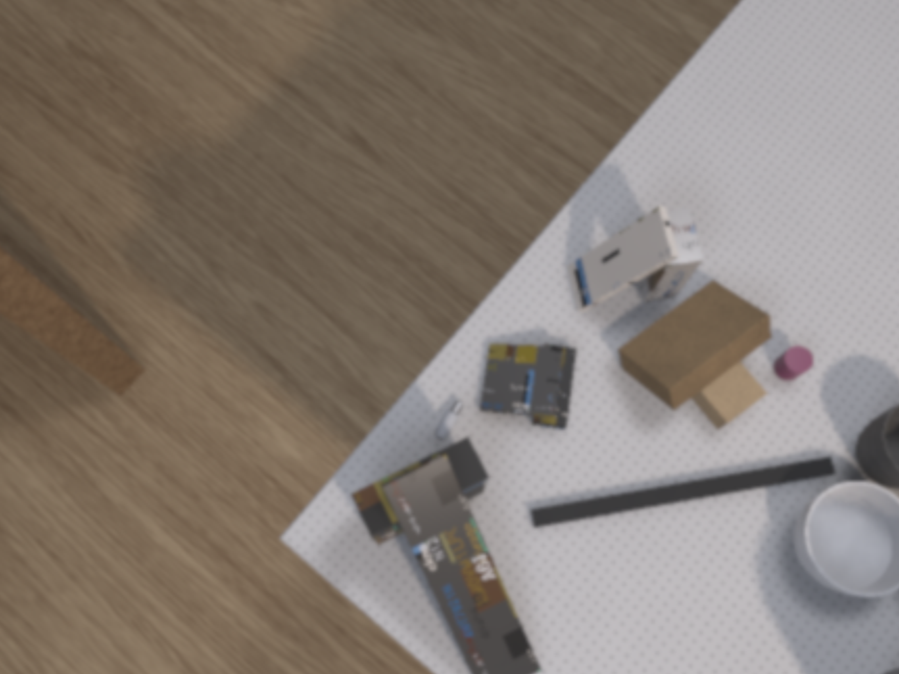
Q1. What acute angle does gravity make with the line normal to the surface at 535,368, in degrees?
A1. ~19°

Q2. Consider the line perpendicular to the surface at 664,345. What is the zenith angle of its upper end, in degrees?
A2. ~32°

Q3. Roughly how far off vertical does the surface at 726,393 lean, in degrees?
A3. ~90°

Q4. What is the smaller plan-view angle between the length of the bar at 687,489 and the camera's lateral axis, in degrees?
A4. ~10°

